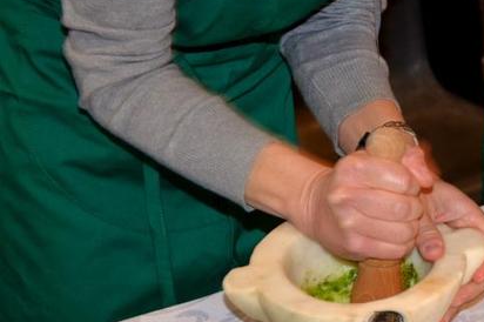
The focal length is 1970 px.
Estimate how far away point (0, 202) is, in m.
2.036
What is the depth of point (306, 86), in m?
1.989
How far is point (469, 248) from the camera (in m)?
1.692
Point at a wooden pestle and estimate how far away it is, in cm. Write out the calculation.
Pixel: (372, 268)
Edge pixels: (375, 299), (391, 127)
Apparent size = sqrt((391 - 375)**2 + (299 - 127)**2) = 173 px
Actual size ~ 14.6 cm
Depth = focal length * actual size / apparent size = 1970 * 14.6 / 173 = 166.3 cm
